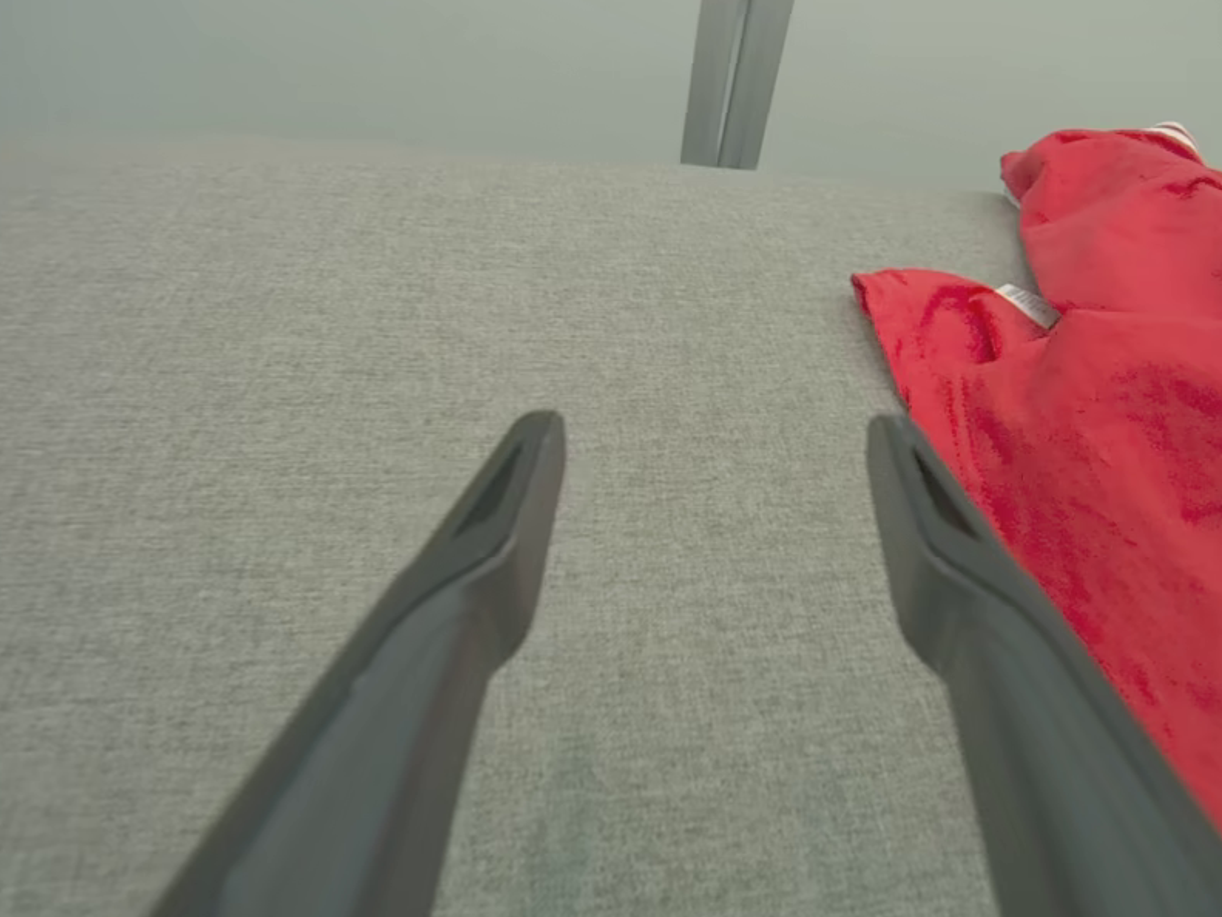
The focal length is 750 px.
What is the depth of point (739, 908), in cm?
13.3
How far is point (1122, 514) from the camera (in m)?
0.18
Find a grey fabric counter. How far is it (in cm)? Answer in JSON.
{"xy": [91, 483], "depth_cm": 17.5}
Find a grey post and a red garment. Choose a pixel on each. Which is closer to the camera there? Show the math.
Grey post: at (749, 3), depth ≈ 62.7 cm
Red garment: at (1187, 483), depth ≈ 18.1 cm
Depths: 18.1 < 62.7
Answer: red garment
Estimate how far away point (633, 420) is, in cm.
21.8
